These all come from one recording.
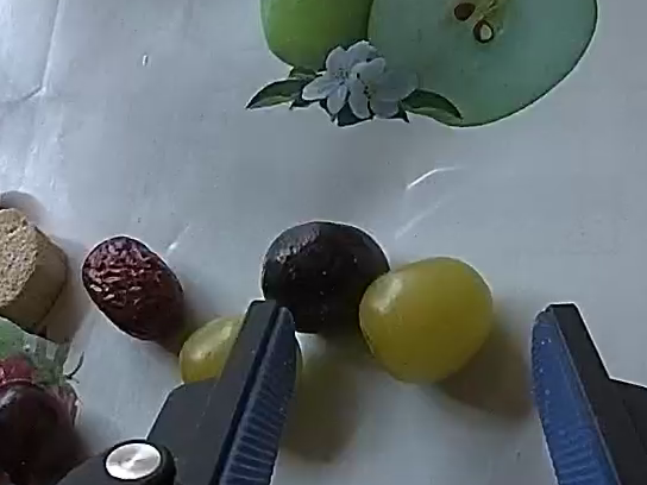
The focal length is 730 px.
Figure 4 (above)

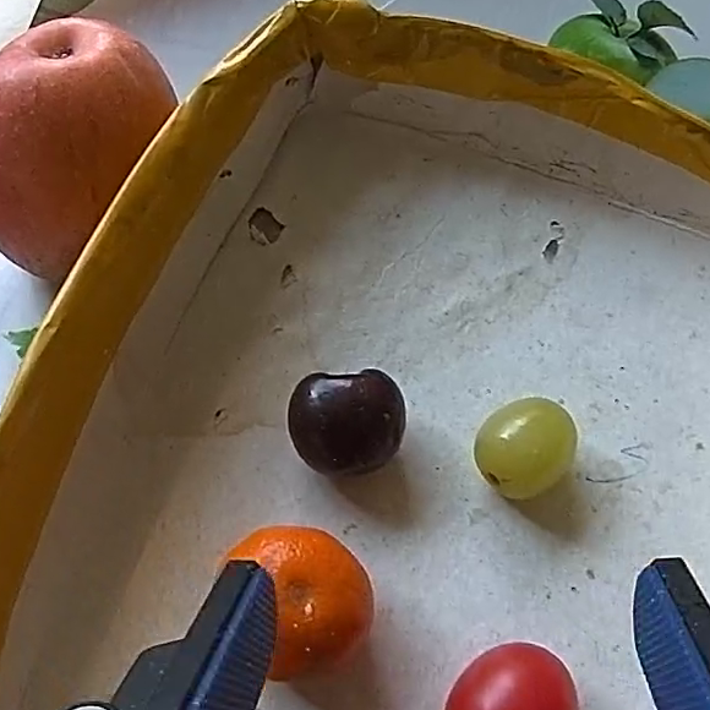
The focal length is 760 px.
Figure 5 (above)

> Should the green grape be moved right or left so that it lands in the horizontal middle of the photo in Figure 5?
Left
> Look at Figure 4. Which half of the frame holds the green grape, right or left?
Right
